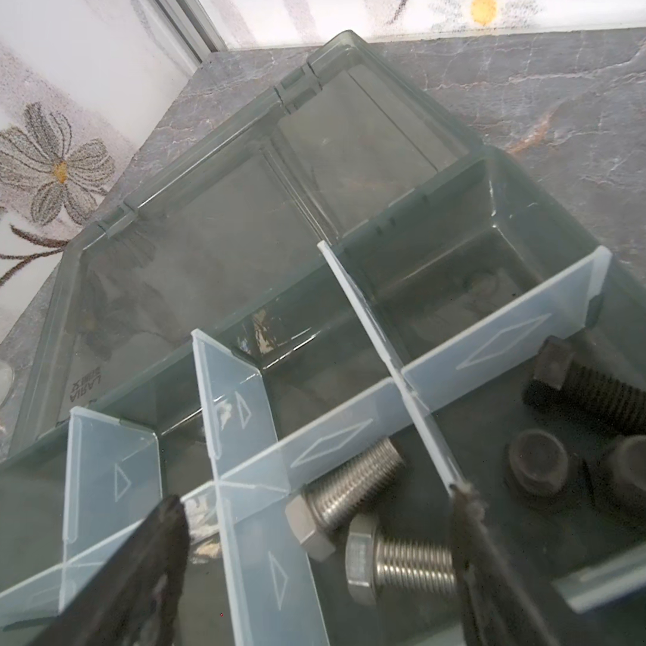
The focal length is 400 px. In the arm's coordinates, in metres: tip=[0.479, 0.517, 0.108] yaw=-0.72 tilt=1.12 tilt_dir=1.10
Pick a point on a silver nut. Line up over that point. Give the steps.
Silver nut: pixel (314, 539)
Going straight down, the gripper lands at: (396, 538)
Gap right in the picture ~ -0.029 m
Gap up in the picture ~ 0.001 m
Picture right, in the arm's axes = (cos(yaw), sin(yaw)) = (cos(-0.72), sin(-0.72)) = (0.752, -0.659)
Picture up, in the arm's axes = (-sin(yaw), cos(yaw)) = (0.659, 0.752)
Move = gap right * picture right + gap up * picture up = -0.029 * (0.752, -0.659) + 0.001 * (0.659, 0.752) = (-0.021, 0.020) m
Target = tip + move = (0.479, 0.517) + (-0.021, 0.020) = (0.458, 0.537) m
Length of the move = sqrt((-0.021)**2 + 0.020**2) = 0.029 m
Lined up before moving (within 0.02 m)? 0.029 >= 0.02, so no
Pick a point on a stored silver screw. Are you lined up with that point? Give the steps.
Stored silver screw: pixel (334, 497)
Going straight down, the gripper lands at: (396, 538)
Gap right in the picture ~ -0.021 m
Gap up in the picture ~ 0.013 m
Picture right, in the arm's axes = (cos(yaw), sin(yaw)) = (cos(-0.72), sin(-0.72)) = (0.752, -0.659)
Picture up, in the arm's axes = (-sin(yaw), cos(yaw)) = (0.659, 0.752)
Move = gap right * picture right + gap up * picture up = -0.021 * (0.752, -0.659) + 0.013 * (0.659, 0.752) = (-0.007, 0.024) m
Target = tip + move = (0.479, 0.517) + (-0.007, 0.024) = (0.472, 0.541) m
Length of the move = sqrt((-0.007)**2 + 0.024**2) = 0.025 m
Lined up (within 0.02 m)? 0.025 >= 0.02, so no
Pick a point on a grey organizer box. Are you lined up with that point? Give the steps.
Grey organizer box: pixel (409, 276)
Going straight down, the gripper lands at: (396, 538)
Gap right in the picture ~ 0.018 m
Gap up in the picture ~ 0.107 m
Picture right, in the arm's axes = (cos(yaw), sin(yaw)) = (cos(-0.72), sin(-0.72)) = (0.752, -0.659)
Picture up, in the arm's axes = (-sin(yaw), cos(yaw)) = (0.659, 0.752)
Move = gap right * picture right + gap up * picture up = 0.018 * (0.752, -0.659) + 0.107 * (0.659, 0.752) = (0.084, 0.069) m
Target = tip + move = (0.479, 0.517) + (0.084, 0.069) = (0.563, 0.586) m
Length of the move = sqrt(0.084**2 + 0.069**2) = 0.109 m
Lined up (within 0.02 m)? 0.109 >= 0.02, so no
